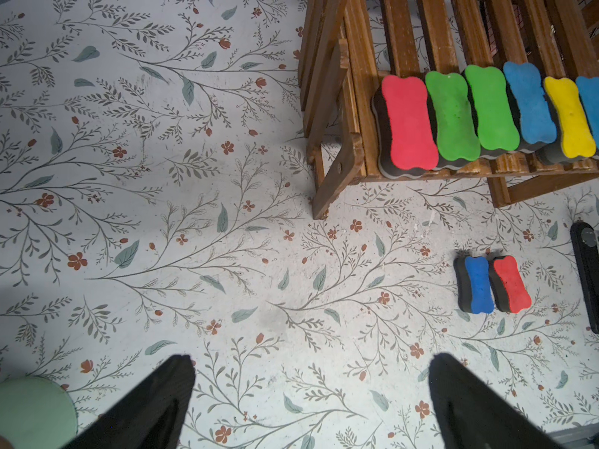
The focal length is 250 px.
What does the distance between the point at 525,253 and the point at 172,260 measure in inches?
19.36

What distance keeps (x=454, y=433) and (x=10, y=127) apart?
476 mm

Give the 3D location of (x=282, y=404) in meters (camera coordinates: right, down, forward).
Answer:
(-0.019, 0.192, 0.287)

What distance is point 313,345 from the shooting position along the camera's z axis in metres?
0.303

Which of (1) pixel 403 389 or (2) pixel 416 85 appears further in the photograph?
(1) pixel 403 389

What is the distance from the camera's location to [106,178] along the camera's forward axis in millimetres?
307

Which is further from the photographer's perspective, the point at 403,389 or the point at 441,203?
the point at 441,203

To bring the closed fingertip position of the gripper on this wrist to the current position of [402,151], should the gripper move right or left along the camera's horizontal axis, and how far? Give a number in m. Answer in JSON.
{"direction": "right", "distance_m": 0.070}

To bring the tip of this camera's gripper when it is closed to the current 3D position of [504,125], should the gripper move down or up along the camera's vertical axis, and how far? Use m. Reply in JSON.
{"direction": "up", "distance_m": 0.123}

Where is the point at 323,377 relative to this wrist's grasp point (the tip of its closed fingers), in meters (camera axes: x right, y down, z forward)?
(0.026, 0.120, 0.203)

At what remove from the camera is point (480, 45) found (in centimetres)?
23.0

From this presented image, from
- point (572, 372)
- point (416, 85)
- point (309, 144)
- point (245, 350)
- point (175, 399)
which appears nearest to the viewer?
point (175, 399)

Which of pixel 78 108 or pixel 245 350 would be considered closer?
pixel 245 350

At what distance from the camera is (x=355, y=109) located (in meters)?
0.200

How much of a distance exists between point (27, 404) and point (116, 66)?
1.181 feet

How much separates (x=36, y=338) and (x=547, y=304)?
25.24 inches

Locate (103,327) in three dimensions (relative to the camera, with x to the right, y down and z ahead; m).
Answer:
(-0.211, 0.104, 0.278)

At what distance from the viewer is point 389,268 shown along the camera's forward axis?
33.3 cm

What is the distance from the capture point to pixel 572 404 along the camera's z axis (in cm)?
33.3

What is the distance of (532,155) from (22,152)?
53.3cm

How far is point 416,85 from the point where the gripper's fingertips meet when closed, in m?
0.193

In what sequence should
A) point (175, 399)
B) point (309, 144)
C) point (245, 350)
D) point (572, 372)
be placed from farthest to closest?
point (572, 372), point (309, 144), point (245, 350), point (175, 399)

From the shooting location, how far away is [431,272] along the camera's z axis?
0.341 meters

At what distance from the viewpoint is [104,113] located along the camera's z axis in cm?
32.1

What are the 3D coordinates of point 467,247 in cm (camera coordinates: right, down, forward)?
(24.2, 3.2, 35.5)

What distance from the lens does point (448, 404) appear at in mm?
82

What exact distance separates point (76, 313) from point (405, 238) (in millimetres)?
398
